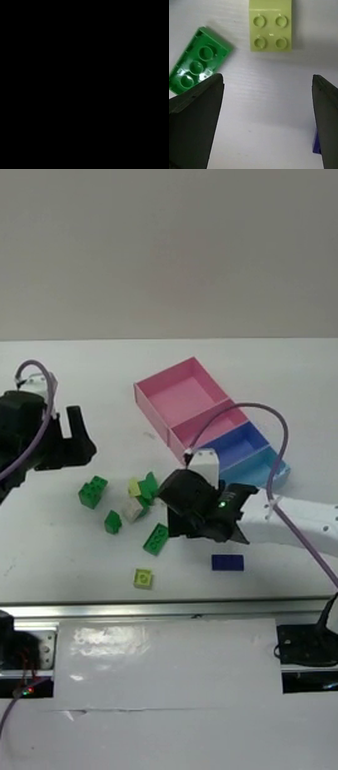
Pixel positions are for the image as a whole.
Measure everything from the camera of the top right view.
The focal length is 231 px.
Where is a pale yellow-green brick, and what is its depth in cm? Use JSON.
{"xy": [270, 26], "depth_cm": 17.1}
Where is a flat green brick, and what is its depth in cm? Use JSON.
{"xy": [197, 60], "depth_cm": 19.6}
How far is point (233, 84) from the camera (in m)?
0.206
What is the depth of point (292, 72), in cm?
19.7
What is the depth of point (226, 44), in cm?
19.2
